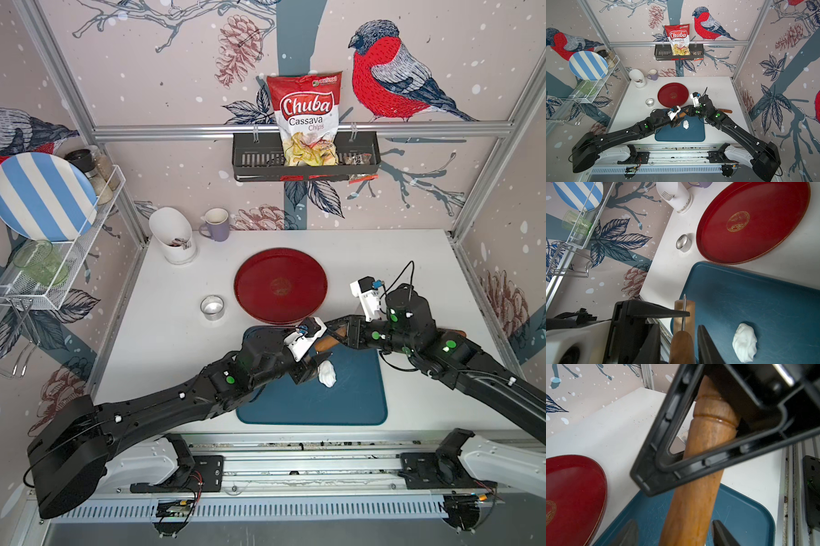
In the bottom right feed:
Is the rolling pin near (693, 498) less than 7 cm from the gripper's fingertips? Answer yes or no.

yes

